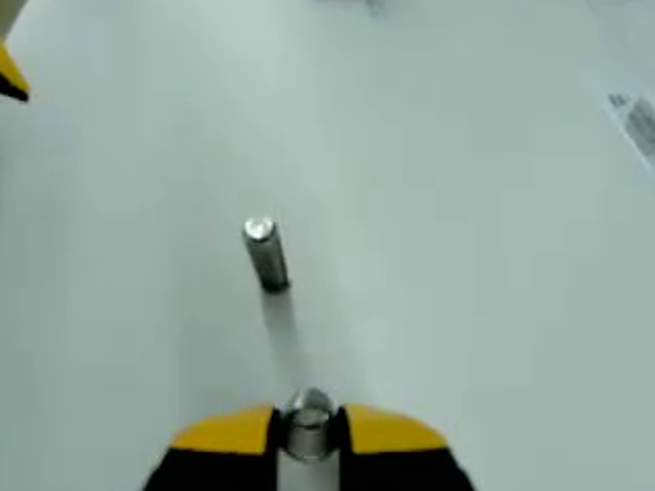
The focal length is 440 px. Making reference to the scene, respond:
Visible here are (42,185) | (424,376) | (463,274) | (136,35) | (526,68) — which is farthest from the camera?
(136,35)

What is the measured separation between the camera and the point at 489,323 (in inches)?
8.42

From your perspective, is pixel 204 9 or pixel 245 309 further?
pixel 204 9

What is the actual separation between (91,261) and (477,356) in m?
0.225

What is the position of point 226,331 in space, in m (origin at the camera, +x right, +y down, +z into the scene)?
(-0.051, 0.045, 0.215)

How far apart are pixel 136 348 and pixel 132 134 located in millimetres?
158

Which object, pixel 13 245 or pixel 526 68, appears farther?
pixel 526 68

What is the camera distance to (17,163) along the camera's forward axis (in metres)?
0.274

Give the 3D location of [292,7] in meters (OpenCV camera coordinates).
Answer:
(-0.031, -0.218, 0.353)

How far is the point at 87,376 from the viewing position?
0.660 ft

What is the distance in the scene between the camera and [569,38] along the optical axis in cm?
33.2

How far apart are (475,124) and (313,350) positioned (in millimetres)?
187

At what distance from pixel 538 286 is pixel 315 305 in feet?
0.411

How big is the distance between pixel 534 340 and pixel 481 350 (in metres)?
0.032

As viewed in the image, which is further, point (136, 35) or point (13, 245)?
point (136, 35)

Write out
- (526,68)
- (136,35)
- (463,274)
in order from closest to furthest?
(463,274) → (526,68) → (136,35)

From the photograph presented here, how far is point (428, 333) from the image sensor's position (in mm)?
213

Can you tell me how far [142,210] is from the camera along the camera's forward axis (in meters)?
0.251

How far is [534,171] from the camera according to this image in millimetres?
259

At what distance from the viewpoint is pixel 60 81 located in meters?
0.320

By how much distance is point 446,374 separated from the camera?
0.202 metres

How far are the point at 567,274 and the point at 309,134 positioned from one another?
185 mm

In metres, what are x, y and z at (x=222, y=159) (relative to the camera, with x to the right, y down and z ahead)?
(-0.067, -0.055, 0.268)
